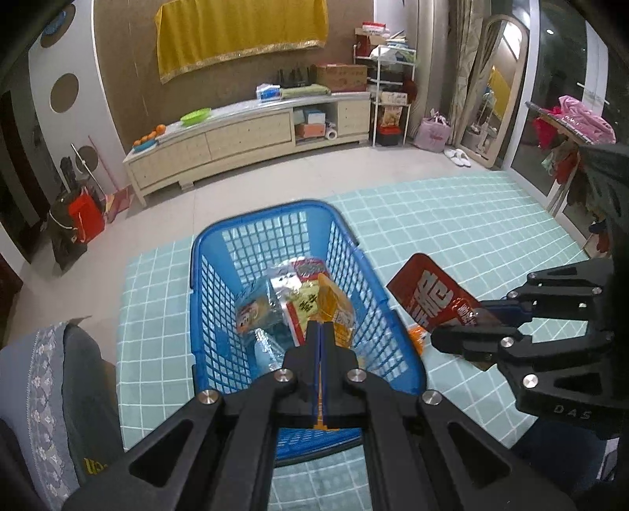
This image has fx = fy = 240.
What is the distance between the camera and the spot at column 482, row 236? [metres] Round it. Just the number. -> 0.4
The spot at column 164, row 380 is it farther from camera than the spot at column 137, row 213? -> no
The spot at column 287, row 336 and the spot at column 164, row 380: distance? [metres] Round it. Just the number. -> 0.2
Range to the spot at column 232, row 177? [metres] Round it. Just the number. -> 1.4
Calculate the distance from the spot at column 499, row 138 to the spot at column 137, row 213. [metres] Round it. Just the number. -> 2.7
